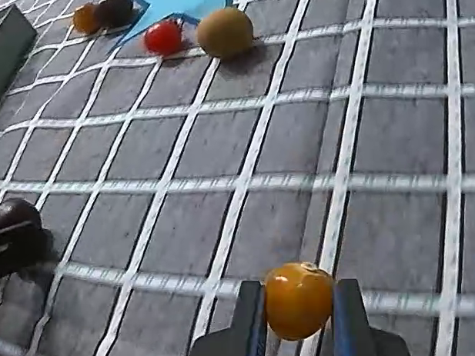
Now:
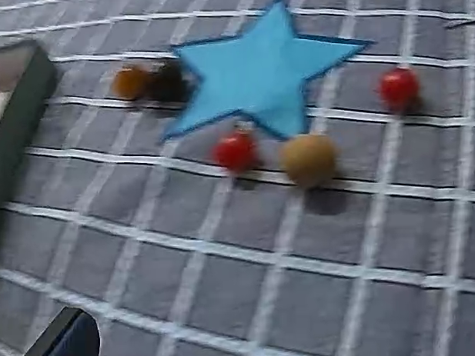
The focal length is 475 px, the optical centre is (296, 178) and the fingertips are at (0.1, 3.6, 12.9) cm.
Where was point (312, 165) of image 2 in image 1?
[224, 27]
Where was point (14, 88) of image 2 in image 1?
out of view
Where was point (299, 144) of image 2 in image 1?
[213, 15]
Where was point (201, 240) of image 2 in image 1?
[130, 111]
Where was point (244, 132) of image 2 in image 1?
[170, 24]
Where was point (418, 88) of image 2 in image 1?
out of view
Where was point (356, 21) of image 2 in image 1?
out of view
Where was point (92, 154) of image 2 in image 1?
[53, 77]
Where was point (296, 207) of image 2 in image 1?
[214, 68]
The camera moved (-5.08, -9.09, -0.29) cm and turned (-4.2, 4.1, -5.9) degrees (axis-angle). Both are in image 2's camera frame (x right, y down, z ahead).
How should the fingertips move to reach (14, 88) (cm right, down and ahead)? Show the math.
Match in image 1: out of view, so can't triangulate
Depth ~ 27.9 cm
Right of the camera ~ -19.3 cm
Down from the camera ~ -6.2 cm
Offset = (right, down, depth) - fingertips = (-19.3, -6.2, 27.9) - (0.1, 3.6, 12.9) = (-19.4, -9.8, 15.0) cm
Would the fingertips close on that exact spot? no
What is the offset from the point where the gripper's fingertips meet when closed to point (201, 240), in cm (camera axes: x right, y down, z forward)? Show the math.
Match in image 1: (130, 111)
Lens distortion: small
Corrected for the turn = (130, 111) rotated by (4.2, -4.1, 5.9) degrees = (98, 53)
Disparity in y = 53 - 240 = -187 px
Pixels from centre = 53 - 178 = -125 px
Depth = (focal length * move down - pixels from centre * move ahead) / disparity = (475 * (-9.09) - (-125) * (-0.29)) / (-187) = (-4317.75 - 36.25) / (-187) = -4354 / (-187) = 23.3 cm
Right of the camera = (x - centre x) * depth / focal length = (201 - 296) * 23.3 / 475 = -4.7 cm
Down from the camera = (y - centre y) * depth / focal length = (240 - 178) * 23.3 / 475 = 3.0 cm
Offset = (right, down, depth) - fingertips = (-4.7, 3.0, 23.3) - (0.1, 3.6, 12.9) = (-4.8, -0.6, 10.4) cm
Would the fingertips close on that exact spot? no
